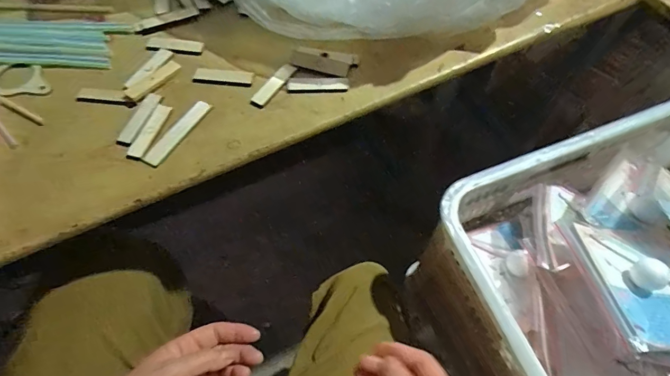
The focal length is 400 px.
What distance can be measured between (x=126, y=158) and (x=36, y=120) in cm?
10.2

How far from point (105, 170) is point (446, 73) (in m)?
0.350

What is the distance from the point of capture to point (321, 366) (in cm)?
49.5

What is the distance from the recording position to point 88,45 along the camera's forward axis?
44.4cm

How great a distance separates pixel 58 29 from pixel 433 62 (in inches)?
16.29

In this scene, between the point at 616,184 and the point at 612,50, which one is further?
the point at 612,50

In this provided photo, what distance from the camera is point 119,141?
0.382 metres

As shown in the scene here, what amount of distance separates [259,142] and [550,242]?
36.8 cm

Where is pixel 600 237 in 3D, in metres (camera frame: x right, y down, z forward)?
(0.315, 0.059, 0.464)

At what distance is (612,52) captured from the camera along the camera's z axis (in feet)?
2.565

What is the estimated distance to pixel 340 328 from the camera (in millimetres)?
524

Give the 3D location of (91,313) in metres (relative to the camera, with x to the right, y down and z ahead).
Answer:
(-0.234, 0.121, 0.399)

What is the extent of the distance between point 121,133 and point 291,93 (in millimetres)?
163

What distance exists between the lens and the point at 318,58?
42.5 cm

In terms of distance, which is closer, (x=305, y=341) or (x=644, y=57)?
(x=305, y=341)

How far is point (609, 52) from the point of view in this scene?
78.2cm

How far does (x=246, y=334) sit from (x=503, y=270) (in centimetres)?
34.1

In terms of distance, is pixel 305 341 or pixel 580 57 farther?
pixel 580 57

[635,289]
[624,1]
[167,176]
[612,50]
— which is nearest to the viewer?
[167,176]

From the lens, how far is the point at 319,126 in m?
0.396

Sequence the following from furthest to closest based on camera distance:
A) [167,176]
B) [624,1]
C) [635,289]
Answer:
[624,1] > [635,289] > [167,176]

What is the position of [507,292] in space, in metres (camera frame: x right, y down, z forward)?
(0.225, 0.136, 0.515)

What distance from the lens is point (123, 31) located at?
457 mm
